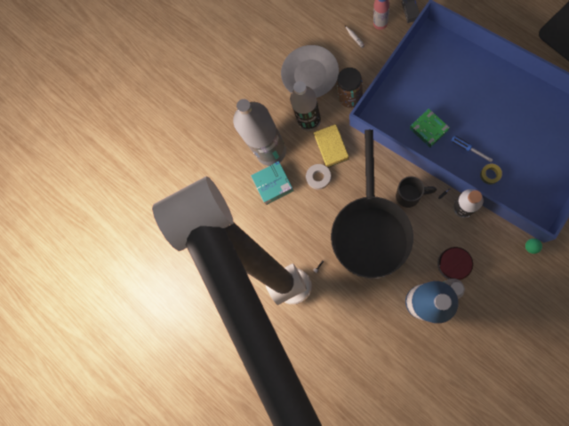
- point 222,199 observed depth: 0.63 m
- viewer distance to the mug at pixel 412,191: 1.22 m
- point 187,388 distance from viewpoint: 1.23 m
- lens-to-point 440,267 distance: 1.15 m
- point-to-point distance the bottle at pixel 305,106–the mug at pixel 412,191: 0.36 m
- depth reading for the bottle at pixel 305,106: 1.16 m
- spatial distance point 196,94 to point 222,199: 0.84 m
